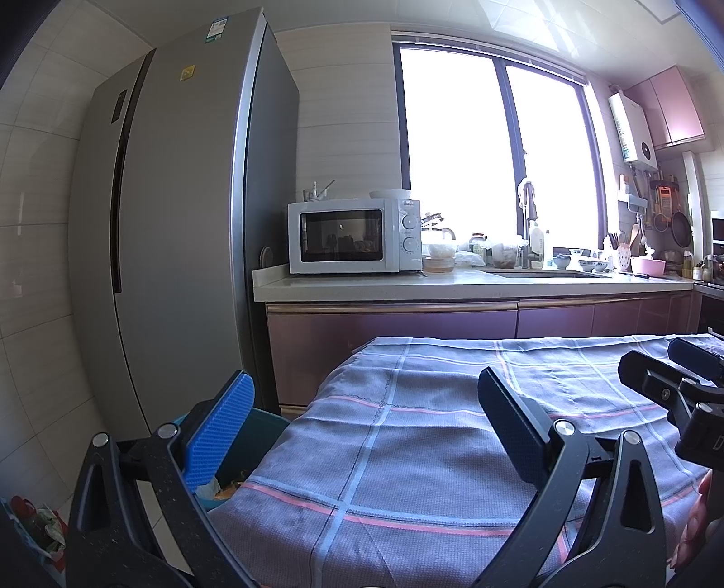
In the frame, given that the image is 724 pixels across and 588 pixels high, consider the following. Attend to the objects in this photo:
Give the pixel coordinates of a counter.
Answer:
[453,285]

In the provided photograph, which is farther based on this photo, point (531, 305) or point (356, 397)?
point (531, 305)

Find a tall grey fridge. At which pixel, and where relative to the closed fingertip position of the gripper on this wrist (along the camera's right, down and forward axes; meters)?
[181,249], offset (-0.485, -0.151, 0.483)

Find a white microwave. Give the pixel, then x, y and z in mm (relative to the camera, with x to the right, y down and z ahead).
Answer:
(353, 242), at (-38, -165, 895)

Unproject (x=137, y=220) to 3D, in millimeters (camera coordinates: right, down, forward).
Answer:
(-679, -216, 600)

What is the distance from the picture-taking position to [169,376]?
26.38 inches

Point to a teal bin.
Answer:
(258, 434)

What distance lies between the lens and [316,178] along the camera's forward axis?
1.20m

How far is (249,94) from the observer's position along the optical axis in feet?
1.96

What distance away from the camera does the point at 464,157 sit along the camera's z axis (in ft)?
4.15

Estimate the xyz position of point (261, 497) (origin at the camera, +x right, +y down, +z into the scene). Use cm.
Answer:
(-7.8, 15.4, 15.8)

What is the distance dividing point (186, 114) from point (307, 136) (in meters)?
0.70

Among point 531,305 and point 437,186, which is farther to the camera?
point 437,186

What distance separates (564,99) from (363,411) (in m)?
2.14

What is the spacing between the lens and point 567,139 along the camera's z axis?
121.2cm

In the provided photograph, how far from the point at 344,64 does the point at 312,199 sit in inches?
32.68

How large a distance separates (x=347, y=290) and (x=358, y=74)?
46.44 inches

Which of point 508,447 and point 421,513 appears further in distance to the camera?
point 421,513

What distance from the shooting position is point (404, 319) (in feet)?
2.37

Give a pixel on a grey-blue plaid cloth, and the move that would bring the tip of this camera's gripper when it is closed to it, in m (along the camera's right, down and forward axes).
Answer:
(430, 434), offset (0.063, 0.102, 0.108)

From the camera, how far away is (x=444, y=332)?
0.72 metres

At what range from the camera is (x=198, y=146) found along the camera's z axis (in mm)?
570
